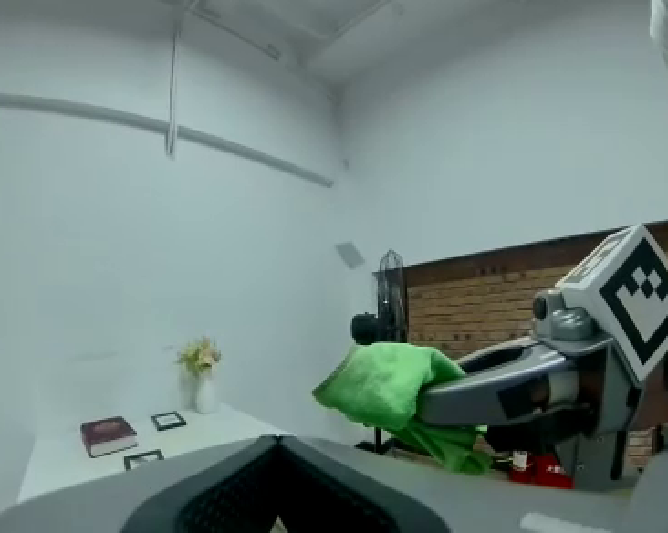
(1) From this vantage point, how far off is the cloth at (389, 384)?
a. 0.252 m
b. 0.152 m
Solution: b
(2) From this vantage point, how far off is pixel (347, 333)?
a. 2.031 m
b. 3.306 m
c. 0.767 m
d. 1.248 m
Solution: a
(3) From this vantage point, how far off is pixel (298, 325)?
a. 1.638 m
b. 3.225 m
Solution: a
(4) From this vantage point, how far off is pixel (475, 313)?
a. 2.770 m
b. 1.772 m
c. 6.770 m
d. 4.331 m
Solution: b
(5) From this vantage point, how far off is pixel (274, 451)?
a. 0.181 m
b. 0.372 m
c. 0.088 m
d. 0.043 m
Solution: c
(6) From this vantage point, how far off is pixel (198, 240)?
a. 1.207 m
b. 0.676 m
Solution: a
